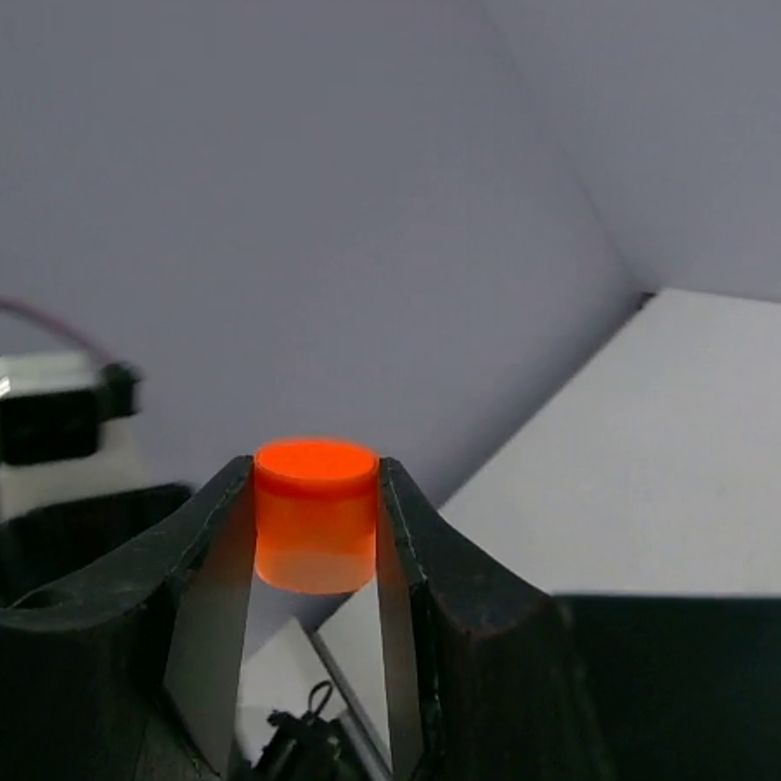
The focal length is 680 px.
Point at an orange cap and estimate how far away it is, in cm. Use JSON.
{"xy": [314, 482], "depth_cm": 13.6}
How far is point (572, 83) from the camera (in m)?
0.839
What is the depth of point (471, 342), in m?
0.953
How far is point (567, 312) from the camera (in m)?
1.006
